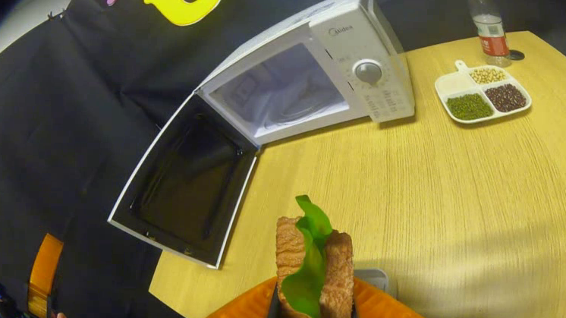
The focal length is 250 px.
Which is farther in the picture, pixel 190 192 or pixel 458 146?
pixel 190 192

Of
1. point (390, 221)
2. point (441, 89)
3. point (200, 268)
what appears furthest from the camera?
point (200, 268)

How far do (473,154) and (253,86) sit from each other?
0.433 m

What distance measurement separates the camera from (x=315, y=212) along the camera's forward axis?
0.131 metres

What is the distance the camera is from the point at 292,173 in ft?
1.567

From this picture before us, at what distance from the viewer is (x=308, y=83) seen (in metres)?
0.470

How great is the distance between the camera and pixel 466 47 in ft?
1.334

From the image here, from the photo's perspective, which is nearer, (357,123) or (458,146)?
(458,146)

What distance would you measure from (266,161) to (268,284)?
446mm

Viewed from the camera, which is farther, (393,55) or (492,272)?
(393,55)

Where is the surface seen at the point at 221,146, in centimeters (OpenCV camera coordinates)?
(-13.5, -3.1, 52.4)

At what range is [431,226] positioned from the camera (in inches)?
9.46

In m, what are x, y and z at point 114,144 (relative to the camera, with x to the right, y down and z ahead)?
(-0.992, -0.118, 1.179)

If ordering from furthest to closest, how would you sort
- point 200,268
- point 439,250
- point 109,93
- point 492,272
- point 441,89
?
point 109,93, point 200,268, point 441,89, point 439,250, point 492,272

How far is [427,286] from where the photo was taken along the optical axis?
0.194m

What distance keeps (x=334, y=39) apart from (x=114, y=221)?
16.97 inches

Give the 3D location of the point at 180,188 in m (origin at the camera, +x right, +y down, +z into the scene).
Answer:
(-0.189, 0.058, 0.416)

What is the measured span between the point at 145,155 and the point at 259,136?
278 mm

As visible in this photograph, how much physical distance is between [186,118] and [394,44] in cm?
42.1

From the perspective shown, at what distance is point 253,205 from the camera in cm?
48.3

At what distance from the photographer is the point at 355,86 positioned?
1.157ft

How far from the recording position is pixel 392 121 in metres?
0.400

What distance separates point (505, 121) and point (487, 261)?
23.9 centimetres
